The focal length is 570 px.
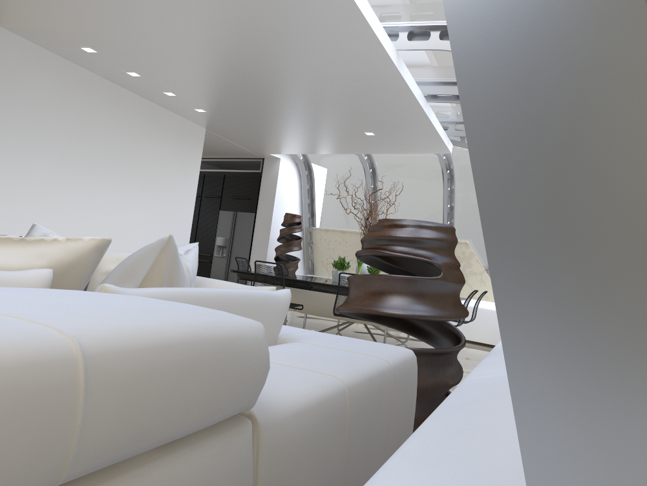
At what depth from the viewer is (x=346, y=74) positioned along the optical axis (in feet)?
19.1

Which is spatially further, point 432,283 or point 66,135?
point 66,135

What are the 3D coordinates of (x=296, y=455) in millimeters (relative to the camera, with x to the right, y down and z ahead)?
(-53, 422, 1138)

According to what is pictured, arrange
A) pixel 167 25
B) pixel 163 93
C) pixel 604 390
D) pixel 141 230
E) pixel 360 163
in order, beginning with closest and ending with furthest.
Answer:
pixel 604 390 < pixel 167 25 < pixel 163 93 < pixel 141 230 < pixel 360 163

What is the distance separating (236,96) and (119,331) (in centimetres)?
682

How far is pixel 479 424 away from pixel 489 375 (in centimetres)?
82

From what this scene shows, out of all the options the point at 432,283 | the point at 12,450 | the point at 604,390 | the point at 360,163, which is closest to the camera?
the point at 604,390

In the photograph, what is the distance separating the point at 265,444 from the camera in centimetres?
103

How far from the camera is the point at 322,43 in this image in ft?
16.7

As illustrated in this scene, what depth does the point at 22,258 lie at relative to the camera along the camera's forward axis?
122 centimetres

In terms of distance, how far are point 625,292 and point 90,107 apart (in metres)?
7.49

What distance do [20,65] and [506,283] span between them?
683cm

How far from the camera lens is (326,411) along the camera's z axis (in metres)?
1.29

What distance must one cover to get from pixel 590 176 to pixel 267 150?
10.3 m

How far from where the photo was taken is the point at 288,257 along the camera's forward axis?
10758 millimetres

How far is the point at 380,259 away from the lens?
314cm

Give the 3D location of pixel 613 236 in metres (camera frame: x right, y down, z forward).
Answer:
(0.20, 0.00, 0.39)

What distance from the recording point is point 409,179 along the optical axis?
10.5m

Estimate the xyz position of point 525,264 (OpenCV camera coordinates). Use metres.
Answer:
(0.14, 0.02, 0.41)

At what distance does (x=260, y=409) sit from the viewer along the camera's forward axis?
3.44 ft

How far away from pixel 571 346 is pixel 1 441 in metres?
0.47

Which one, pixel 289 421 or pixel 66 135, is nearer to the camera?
pixel 289 421

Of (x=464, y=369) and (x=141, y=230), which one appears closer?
(x=464, y=369)
